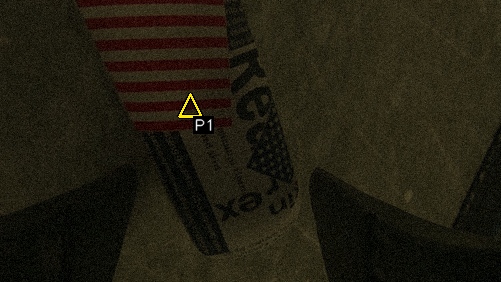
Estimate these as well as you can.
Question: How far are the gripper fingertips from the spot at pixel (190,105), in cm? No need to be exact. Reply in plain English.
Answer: Distance from the fingertips to the spot at pixel (190,105): 4 cm.

